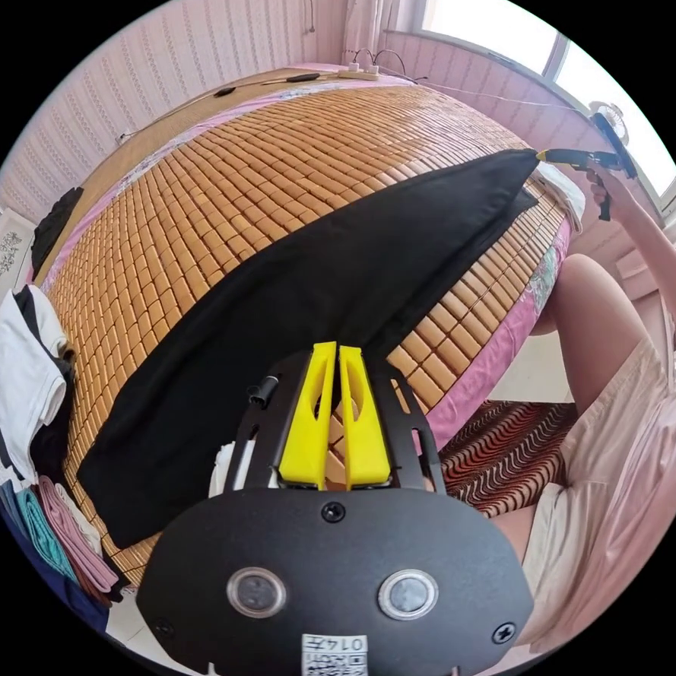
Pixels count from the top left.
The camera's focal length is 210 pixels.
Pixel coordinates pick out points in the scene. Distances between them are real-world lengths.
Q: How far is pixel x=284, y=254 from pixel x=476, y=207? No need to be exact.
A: about 33 centimeters
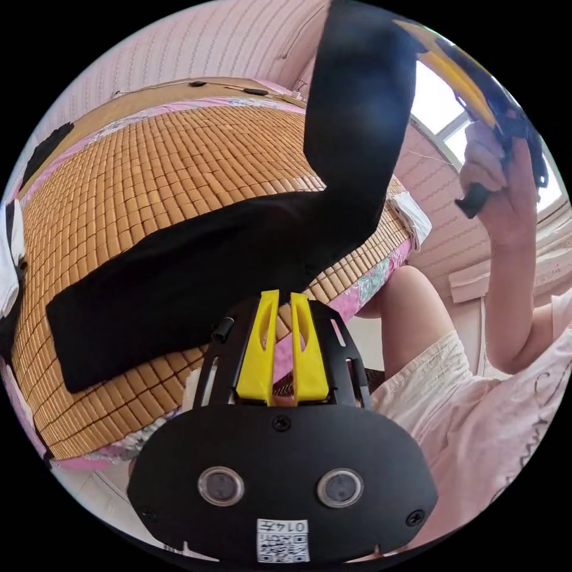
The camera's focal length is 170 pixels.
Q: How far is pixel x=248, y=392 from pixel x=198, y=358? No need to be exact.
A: about 19 centimeters
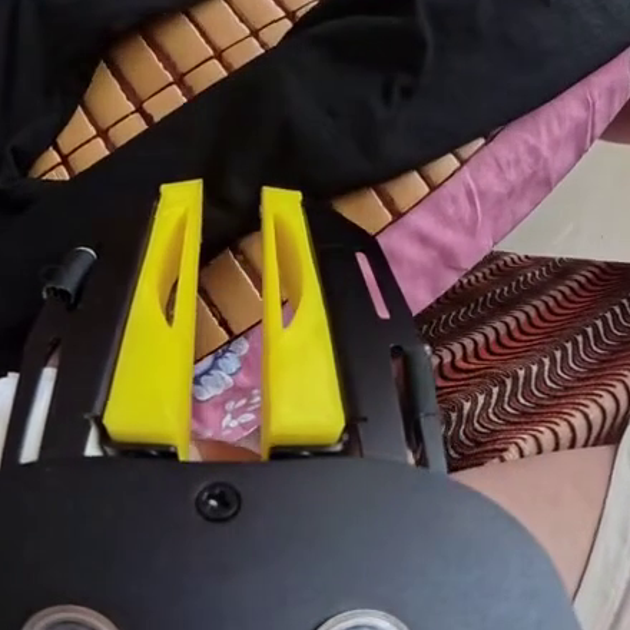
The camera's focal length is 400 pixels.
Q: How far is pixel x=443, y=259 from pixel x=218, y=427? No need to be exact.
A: about 17 centimeters
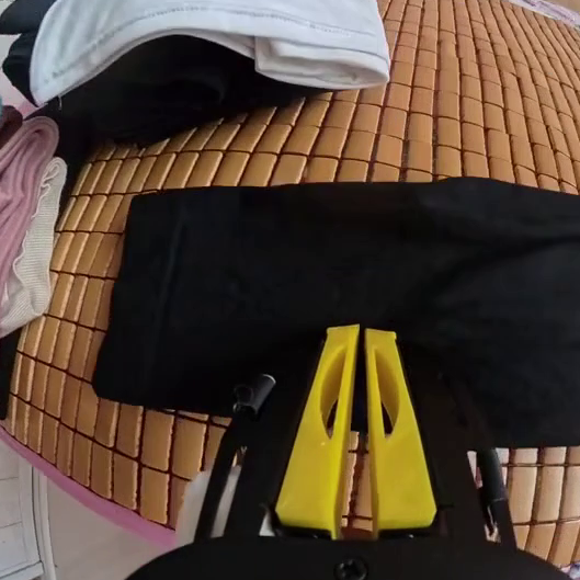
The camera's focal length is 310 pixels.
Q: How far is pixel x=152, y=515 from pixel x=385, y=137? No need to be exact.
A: about 36 centimeters
